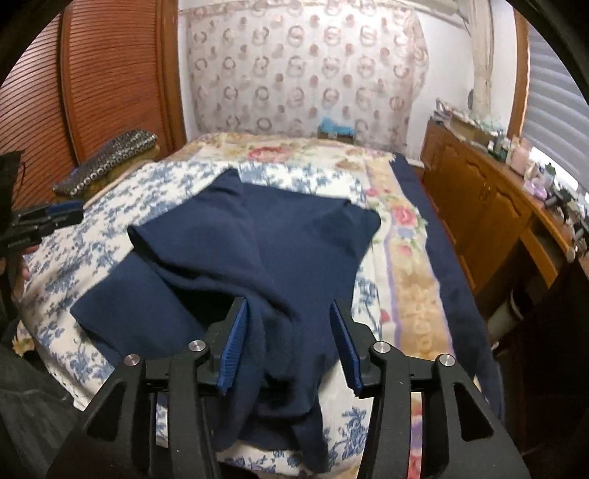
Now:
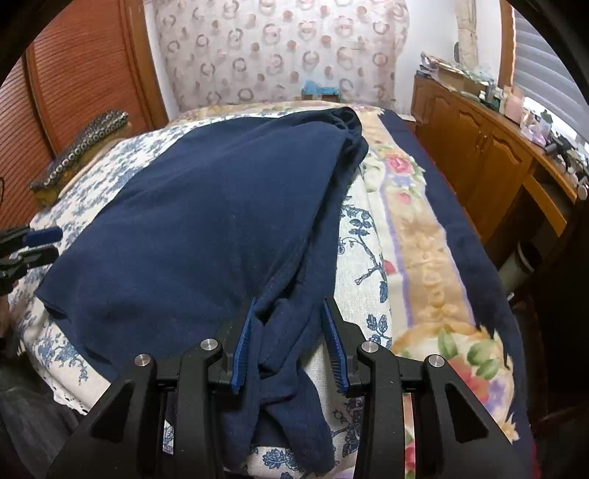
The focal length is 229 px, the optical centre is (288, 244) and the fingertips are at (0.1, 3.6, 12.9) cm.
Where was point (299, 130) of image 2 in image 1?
[321, 206]
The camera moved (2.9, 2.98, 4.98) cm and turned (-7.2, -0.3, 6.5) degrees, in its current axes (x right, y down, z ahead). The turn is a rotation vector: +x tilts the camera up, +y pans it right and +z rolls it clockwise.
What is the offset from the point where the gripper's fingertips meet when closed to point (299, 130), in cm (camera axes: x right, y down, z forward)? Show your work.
Same point in image 1: (321, 206)
Lens distortion: too large to triangulate
Estimated depth ≈ 20.5 cm
Right of the camera ≈ 1.1 cm
Down from the camera ≈ -11.2 cm
From the fingertips = (right, down, depth) − fingertips = (1.1, -11.2, 20.5) − (0.1, 3.6, 12.9) = (1.0, -14.8, 7.6) cm
Between the fingers? no
